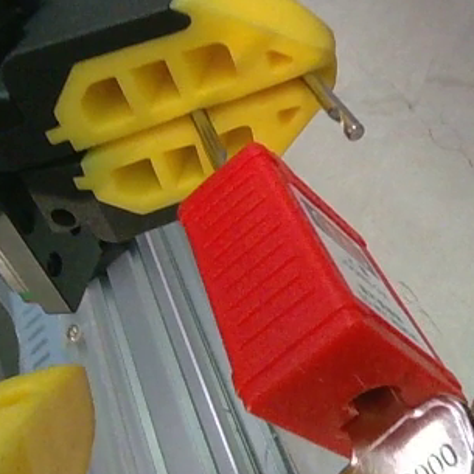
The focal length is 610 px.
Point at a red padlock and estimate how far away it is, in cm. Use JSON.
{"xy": [317, 328], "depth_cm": 8.2}
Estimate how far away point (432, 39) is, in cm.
33.9
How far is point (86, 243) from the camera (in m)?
0.17
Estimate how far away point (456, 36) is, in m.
0.33
